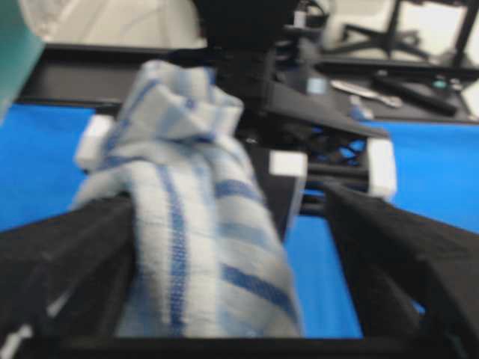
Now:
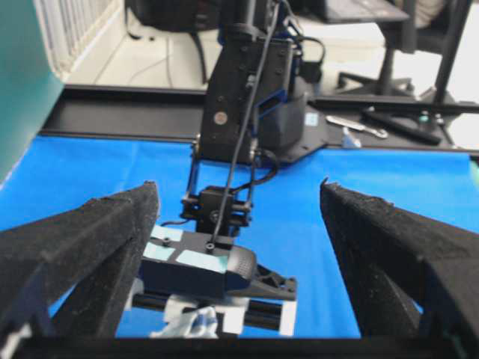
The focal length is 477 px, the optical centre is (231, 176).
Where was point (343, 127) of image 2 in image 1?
[351, 95]
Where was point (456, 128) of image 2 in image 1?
[473, 95]
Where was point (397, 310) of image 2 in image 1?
on the gripper
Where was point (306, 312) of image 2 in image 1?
[309, 314]
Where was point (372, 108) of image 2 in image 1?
[383, 72]
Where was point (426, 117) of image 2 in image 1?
[440, 83]
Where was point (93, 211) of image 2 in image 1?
on the gripper
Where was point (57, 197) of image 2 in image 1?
[33, 176]
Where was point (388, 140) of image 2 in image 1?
[400, 109]
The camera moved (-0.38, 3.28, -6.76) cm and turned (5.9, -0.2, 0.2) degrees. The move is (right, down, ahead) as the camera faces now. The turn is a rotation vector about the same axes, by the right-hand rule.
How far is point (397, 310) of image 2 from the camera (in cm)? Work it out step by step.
Match in image 1: it moves with the camera, so can't triangulate
Depth by eye ~ 12.4 cm
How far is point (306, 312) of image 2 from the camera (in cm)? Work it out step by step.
Match in image 1: (309, 314)
Lens distortion: small
Without the rotation = (309, 314) rotated by (-5.9, 0.2, -0.2) degrees = (314, 369)
Disparity in y = 369 - 312 = 57 px
Pixels from centre = 369 - 176 = 193 px
Depth = (focal length * move down - pixels from centre * move ahead) / disparity = (477 * 3.28 - 193 * (-6.76)) / 57 = (1564.56 - (-1304.68)) / 57 = 2869.24 / 57 = 50.3 cm
